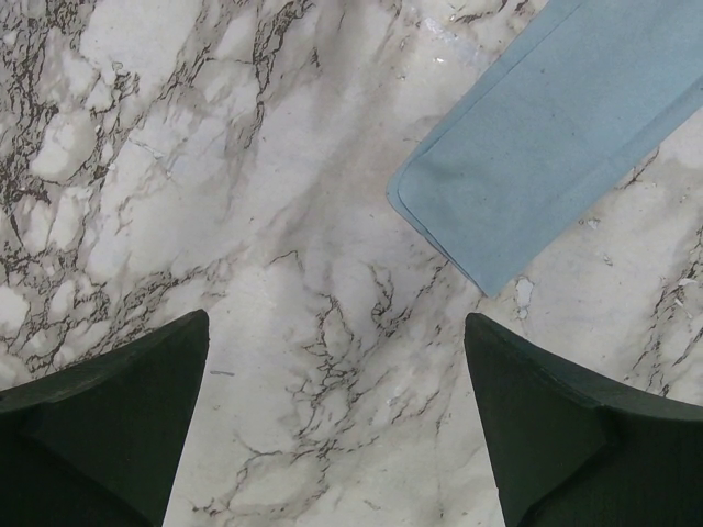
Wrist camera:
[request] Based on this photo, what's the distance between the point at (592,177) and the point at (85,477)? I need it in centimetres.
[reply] 19.8 cm or so.
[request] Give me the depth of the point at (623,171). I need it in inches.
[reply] Approximately 7.1 in.
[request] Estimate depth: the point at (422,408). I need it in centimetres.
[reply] Roughly 21.1 cm from the viewpoint.
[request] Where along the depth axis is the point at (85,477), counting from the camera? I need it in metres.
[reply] About 0.081 m.
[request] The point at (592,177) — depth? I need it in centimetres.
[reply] Around 18.1 cm.
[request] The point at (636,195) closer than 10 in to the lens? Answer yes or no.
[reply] Yes.
